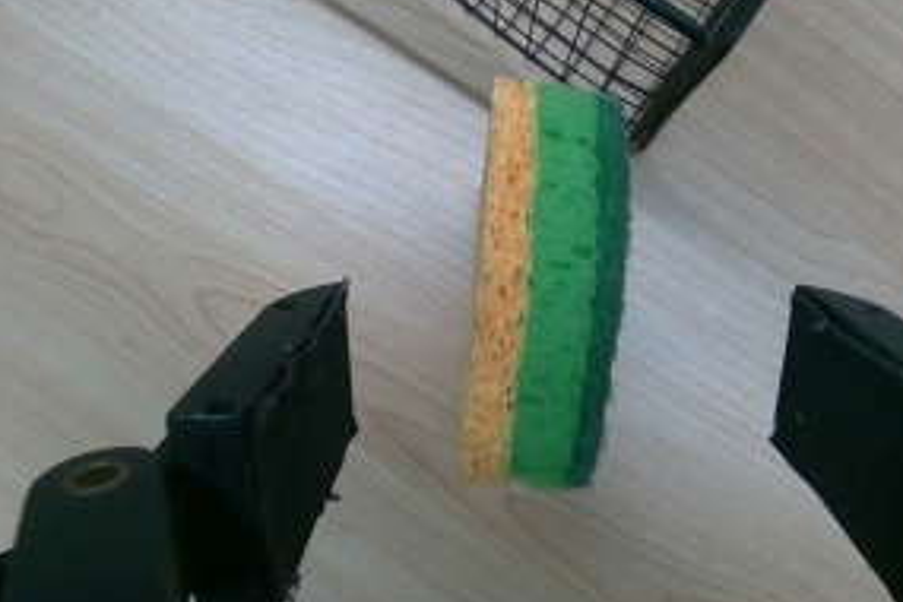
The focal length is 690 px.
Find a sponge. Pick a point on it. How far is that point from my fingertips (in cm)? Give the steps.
Where the fingertips would meet: at (560, 324), depth ≈ 11.2 cm
Sponge: at (556, 172), depth ≈ 12.4 cm
Forward = object depth − fingertip depth = 12.4 − 11.2 = 1.2 cm
Right of the fingertips ≈ 0.0 cm
Down from the fingertips ≈ -2.7 cm
Distance = √(forward² + right² + down²) = √(1.2² + 0.0² + (-2.7)²) = 3.0 cm
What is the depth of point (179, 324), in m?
0.219
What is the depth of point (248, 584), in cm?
7.0
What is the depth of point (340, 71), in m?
0.230
